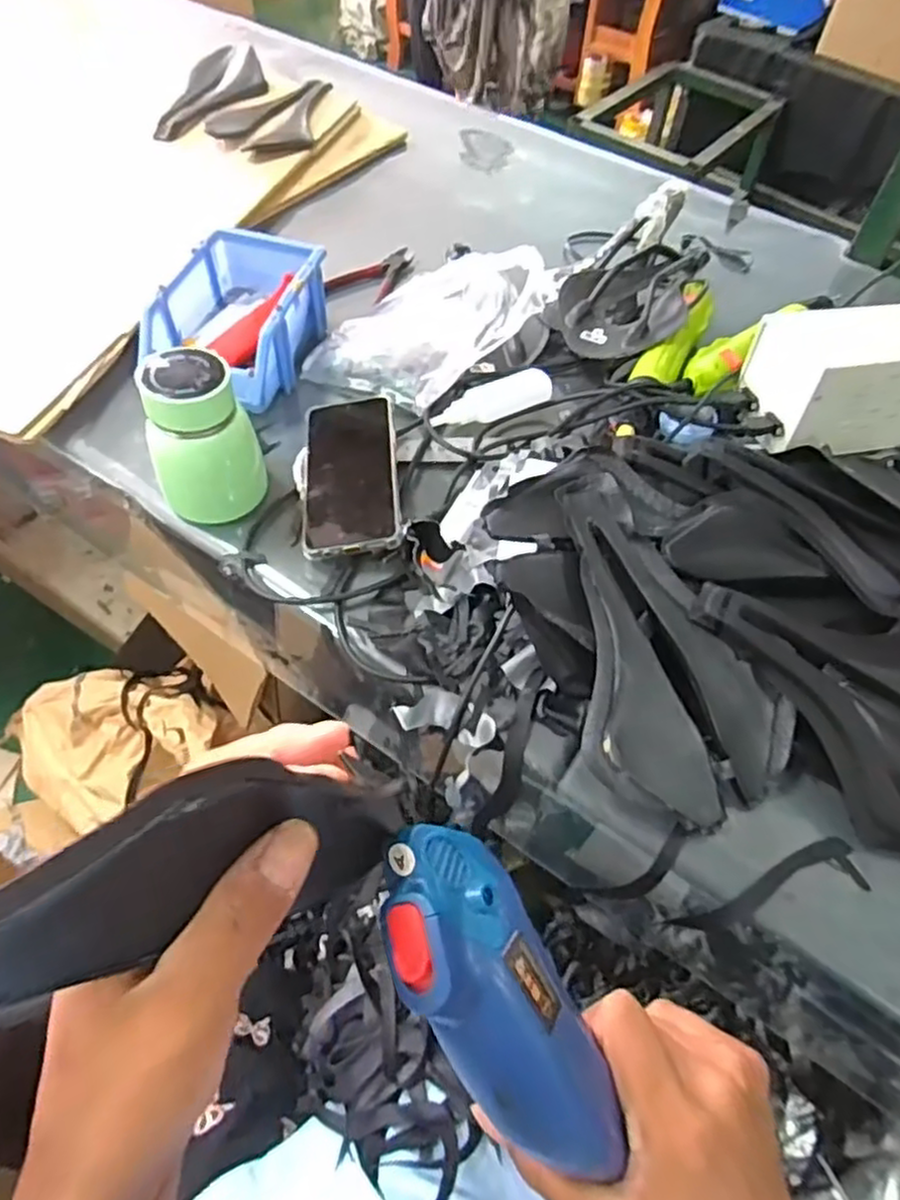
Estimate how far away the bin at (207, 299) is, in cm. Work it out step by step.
Edge pixels: (140, 322), (326, 322)
True size parallel to the image plane ~ 17.3 cm
Size in the image = 326 - 140 = 186 px
Focal length ~ 710 px
Distance from the camera = focal length * true size / size in the image = 710 * 17.3 / 186 = 66.0 cm
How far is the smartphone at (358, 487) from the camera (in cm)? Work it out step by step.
Edge pixels: (340, 403), (351, 555)
True size parallel to the image plane ~ 12.6 cm
Size in the image = sqrt((351 - 340)**2 + (555 - 403)**2) = 152 px
Distance from the camera = focal length * true size / size in the image = 710 * 12.6 / 152 = 58.9 cm
